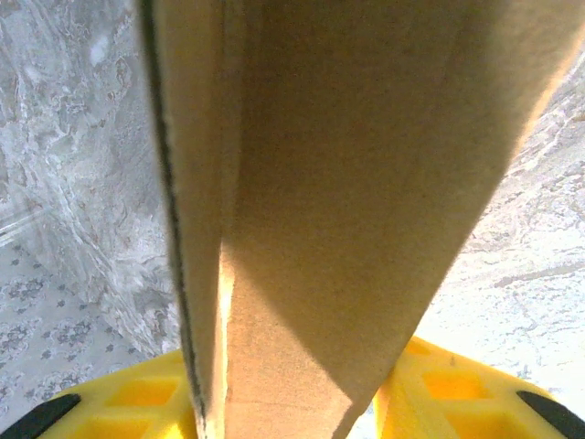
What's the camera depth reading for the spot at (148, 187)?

32.1 centimeters

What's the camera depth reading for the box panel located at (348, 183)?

5.3 centimeters

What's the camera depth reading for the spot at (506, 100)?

4.6 centimeters

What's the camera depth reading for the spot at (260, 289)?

6.3 centimeters

